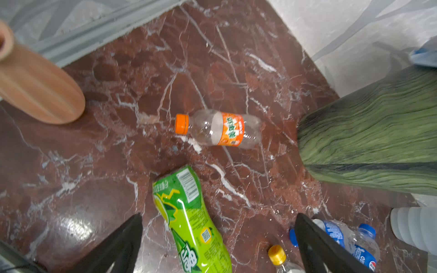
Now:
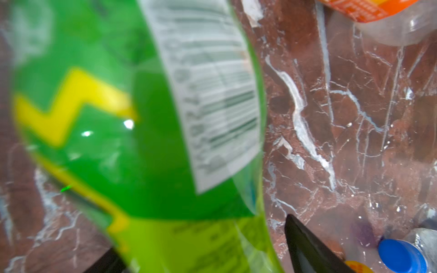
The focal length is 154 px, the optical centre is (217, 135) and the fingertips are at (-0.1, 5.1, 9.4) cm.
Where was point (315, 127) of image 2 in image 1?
[232, 181]
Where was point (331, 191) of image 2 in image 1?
[249, 208]
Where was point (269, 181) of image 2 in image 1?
[217, 208]
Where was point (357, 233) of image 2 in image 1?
[273, 229]
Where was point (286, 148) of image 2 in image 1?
[221, 192]
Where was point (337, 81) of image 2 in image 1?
[236, 161]
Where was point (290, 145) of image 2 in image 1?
[222, 191]
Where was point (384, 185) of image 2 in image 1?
[277, 200]
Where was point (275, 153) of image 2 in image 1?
[217, 195]
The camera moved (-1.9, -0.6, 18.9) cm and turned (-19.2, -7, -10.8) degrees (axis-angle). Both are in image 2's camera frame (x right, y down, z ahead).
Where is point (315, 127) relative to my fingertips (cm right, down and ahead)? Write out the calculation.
Same point in image 1: (232, 181)
Lens distortion: small
Without the rotation = (232, 181) rotated by (19.2, 7, 10.8) degrees = (246, 132)
Parallax in x = 246 - 315 = -69 px
Pixels from centre = 246 - 217 = 29 px
Depth = (focal length * move right - pixels from centre * move ahead) / parallax = (154 * (-1.9) - 29 * 18.9) / (-69) = (-292.6 - 548.1) / (-69) = -840.7 / (-69) = 12.2 cm
Right of the camera = (x - centre x) * depth / focal length = (315 - 217) * 12.2 / 154 = 7.8 cm
Down from the camera = (y - centre y) * depth / focal length = (127 - 135) * 12.2 / 154 = -0.6 cm
From the fingertips = (right, down, depth) - fingertips = (7.8, -0.6, 12.2) - (-0.1, 5.1, 9.4) = (7.9, -5.7, 2.8) cm
Between the fingers? no
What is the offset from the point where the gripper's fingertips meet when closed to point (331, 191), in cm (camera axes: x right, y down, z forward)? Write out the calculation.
Same point in image 1: (249, 208)
Lens distortion: small
Without the rotation = (249, 208) rotated by (19.2, 7, 10.8) degrees = (256, 159)
Parallax in x = 256 - 331 = -75 px
Pixels from centre = 256 - 217 = 39 px
Depth = (focal length * move right - pixels from centre * move ahead) / parallax = (154 * (-1.9) - 39 * 18.9) / (-75) = (-292.6 - 737.1) / (-75) = -1029.7 / (-75) = 13.7 cm
Right of the camera ~ 10.2 cm
Down from the camera ~ 4.6 cm
From the fingertips = (right, down, depth) - fingertips = (10.2, 4.6, 13.7) - (-0.1, 5.1, 9.4) = (10.3, -0.5, 4.3) cm
Between the fingers? no
